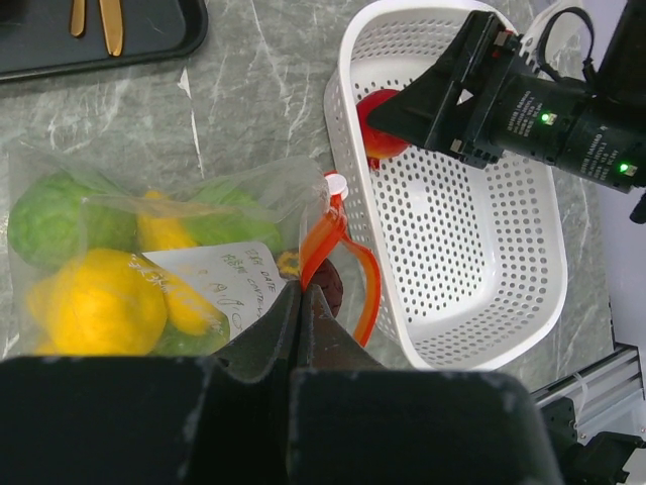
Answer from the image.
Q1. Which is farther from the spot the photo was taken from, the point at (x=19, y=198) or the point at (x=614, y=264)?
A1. the point at (x=614, y=264)

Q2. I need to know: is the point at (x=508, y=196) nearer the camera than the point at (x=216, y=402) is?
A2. no

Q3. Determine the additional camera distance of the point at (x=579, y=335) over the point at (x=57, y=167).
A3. 28.8 centimetres

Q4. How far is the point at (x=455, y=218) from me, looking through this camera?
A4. 48.0 centimetres

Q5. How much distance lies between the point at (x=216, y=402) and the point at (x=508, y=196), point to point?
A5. 49.6 centimetres

